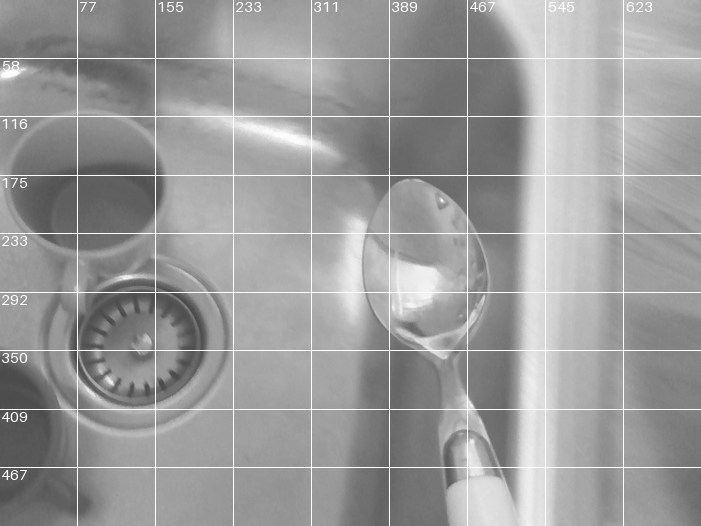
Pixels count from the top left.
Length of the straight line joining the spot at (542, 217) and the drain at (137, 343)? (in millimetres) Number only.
289

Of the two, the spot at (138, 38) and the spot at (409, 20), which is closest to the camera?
spot at (409, 20)

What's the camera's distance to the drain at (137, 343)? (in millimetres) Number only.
457

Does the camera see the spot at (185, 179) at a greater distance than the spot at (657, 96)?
yes

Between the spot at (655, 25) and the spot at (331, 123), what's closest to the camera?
spot at (655, 25)

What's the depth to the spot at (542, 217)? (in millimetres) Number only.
308

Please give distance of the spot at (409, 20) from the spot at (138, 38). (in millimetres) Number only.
196

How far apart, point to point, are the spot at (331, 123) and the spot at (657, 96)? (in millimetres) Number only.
217

